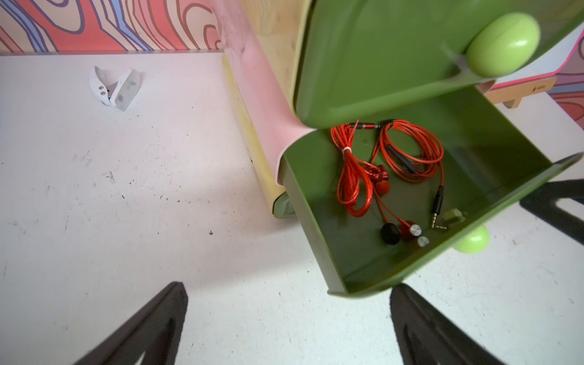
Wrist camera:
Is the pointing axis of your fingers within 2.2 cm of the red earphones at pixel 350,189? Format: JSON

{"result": false}

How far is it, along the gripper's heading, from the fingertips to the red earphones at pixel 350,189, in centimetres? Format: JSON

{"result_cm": 8.0}

